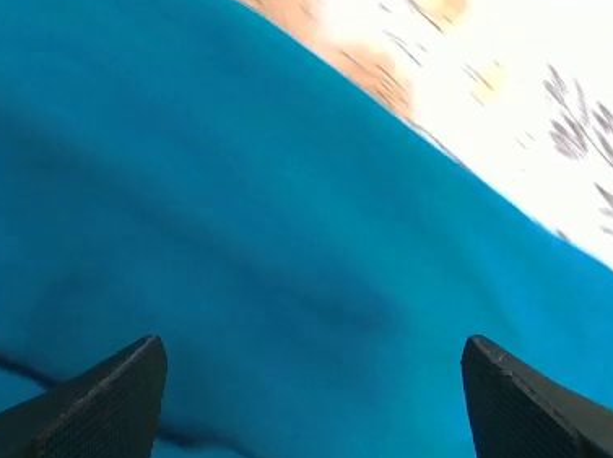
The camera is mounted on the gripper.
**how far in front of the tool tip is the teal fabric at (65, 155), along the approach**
Approx. 3.4 cm.

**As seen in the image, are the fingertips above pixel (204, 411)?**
Yes.

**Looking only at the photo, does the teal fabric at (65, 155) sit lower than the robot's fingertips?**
No.

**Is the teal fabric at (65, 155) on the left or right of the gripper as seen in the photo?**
Left.

